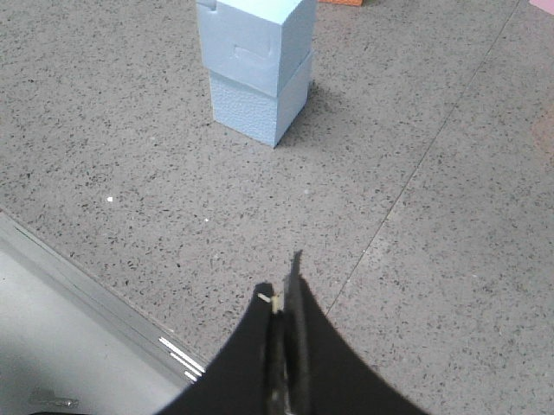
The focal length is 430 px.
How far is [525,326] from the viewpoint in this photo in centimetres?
28.8

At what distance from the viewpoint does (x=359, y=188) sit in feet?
1.111

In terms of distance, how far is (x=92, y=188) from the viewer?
1.063ft

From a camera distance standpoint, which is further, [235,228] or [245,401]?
[235,228]

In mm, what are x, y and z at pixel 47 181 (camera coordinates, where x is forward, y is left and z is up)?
(325, 172, 12)

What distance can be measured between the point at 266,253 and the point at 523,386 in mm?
183

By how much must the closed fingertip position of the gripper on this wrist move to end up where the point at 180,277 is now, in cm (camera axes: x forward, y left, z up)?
(17.5, 6.7, -2.2)

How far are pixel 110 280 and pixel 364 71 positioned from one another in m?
0.291

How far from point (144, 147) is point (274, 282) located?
0.154 meters

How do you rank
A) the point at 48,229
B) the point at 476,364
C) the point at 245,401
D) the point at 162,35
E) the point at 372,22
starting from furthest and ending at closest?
the point at 372,22, the point at 162,35, the point at 48,229, the point at 476,364, the point at 245,401

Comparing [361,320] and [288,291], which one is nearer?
[288,291]

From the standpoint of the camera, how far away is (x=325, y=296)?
0.954ft

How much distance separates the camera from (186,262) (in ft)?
0.977

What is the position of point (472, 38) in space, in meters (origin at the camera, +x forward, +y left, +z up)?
(0.444, -0.204, 0.164)

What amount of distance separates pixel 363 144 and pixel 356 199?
0.182ft

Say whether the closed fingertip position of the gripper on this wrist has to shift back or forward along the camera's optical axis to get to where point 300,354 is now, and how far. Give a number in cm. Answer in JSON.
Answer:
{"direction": "back", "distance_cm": 3.7}

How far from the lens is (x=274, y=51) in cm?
27.4

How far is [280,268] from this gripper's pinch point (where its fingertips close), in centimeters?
18.4

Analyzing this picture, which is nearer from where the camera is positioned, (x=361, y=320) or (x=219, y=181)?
(x=361, y=320)

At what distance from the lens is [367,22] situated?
0.447 metres

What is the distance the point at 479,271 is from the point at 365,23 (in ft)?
0.909

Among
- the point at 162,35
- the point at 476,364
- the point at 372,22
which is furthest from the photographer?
the point at 372,22

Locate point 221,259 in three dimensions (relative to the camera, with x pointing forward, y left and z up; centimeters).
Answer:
(30.0, 3.7, -4.4)

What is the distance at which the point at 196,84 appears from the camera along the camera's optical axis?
387mm

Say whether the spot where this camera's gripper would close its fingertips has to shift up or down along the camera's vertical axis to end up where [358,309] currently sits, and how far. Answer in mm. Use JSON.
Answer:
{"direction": "down", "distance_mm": 44}

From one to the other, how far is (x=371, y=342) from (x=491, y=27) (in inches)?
14.48

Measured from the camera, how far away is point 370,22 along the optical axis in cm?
44.9
